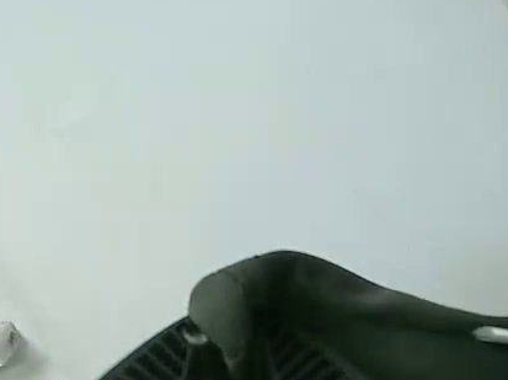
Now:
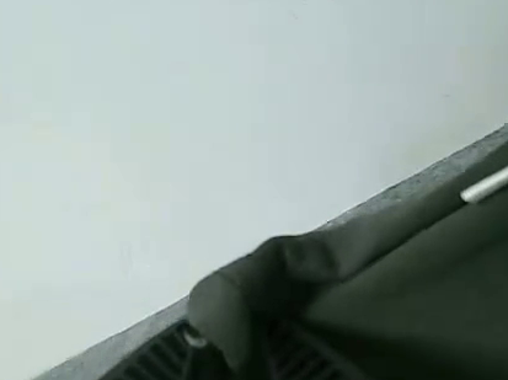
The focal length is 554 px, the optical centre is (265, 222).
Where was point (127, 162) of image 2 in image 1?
hidden
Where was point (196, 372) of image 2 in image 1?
on the gripper
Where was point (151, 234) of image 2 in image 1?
out of view
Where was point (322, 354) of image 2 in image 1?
on the gripper
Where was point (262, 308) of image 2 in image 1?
on the gripper
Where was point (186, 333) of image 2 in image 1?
on the gripper
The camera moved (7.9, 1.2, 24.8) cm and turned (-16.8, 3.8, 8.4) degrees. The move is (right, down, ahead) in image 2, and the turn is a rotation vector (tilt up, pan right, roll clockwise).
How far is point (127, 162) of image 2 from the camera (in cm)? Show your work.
Match in image 1: hidden, so can't triangulate
Depth ≈ 33.8 cm
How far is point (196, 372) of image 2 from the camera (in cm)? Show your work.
Match in image 1: it moves with the camera, so can't triangulate
Depth ≈ 11.2 cm
